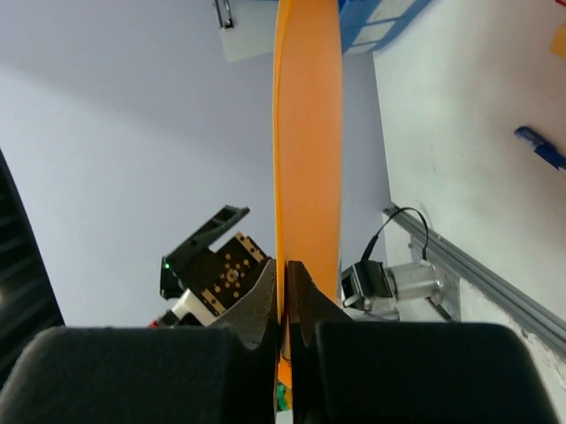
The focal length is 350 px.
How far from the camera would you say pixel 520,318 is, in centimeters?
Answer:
39.4
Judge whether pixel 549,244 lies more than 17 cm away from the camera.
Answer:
yes
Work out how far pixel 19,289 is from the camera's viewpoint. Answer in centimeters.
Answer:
228.8
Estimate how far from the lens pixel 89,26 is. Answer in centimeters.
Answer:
76.2
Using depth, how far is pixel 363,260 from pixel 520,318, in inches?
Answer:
11.1
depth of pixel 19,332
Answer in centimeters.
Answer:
220.3
